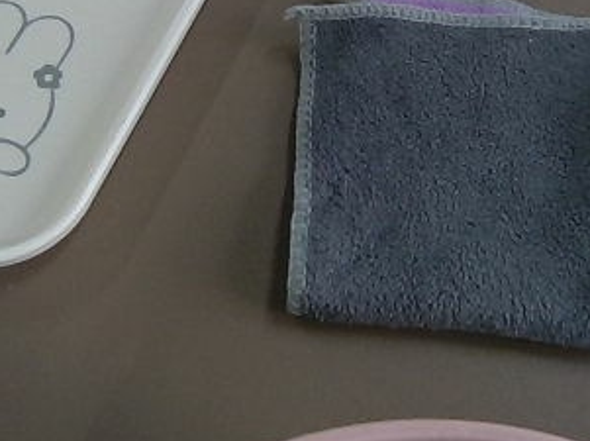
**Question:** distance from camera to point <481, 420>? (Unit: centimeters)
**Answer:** Point <481, 420> sits about 27.8 cm away.

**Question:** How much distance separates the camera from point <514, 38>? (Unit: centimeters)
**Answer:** Maybe 31.8 cm.

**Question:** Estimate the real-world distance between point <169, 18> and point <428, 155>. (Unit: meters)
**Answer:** It comes to 0.110 m.

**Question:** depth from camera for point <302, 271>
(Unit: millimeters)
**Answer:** Estimated at 283 mm.

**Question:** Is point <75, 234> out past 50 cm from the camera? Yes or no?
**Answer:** No

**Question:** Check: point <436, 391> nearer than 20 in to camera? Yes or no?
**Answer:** Yes

